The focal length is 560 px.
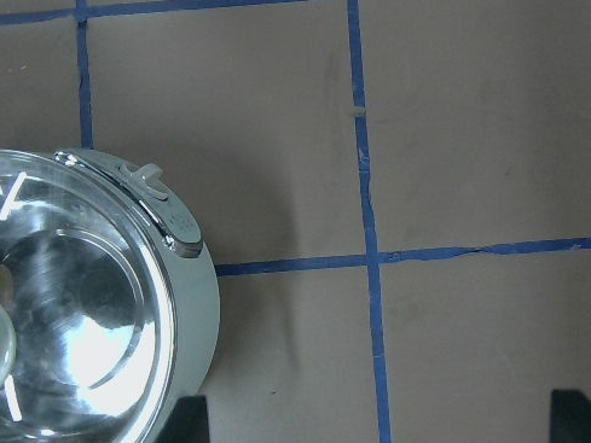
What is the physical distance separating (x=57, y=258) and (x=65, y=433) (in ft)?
0.434

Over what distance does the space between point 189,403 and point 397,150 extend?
373 millimetres

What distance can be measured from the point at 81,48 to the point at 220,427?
355mm

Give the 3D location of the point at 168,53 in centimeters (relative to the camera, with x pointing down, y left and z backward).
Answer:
(-14.9, 11.2, -49.8)

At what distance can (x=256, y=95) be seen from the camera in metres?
0.491

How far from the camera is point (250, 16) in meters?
0.492

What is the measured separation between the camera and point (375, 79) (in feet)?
1.581

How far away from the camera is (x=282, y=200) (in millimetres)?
490

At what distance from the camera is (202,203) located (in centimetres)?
49.6

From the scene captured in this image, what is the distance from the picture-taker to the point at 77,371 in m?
0.455

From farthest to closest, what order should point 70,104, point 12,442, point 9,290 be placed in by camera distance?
point 70,104
point 9,290
point 12,442

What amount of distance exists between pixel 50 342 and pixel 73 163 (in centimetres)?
16.7

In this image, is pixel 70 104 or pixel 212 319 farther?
pixel 70 104

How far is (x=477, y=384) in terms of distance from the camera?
0.475 m

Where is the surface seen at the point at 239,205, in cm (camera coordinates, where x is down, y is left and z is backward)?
(-1.4, 4.8, -49.3)

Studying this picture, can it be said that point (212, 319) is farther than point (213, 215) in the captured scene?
No

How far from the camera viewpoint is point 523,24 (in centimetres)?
47.0

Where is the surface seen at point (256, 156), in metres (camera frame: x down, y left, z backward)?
(-0.057, 0.034, -0.492)

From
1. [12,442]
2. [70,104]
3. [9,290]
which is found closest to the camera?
[12,442]

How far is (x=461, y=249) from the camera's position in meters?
0.476

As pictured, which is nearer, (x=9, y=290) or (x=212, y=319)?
(x=212, y=319)

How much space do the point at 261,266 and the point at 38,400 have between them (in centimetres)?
19.7

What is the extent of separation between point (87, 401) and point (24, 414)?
0.141ft
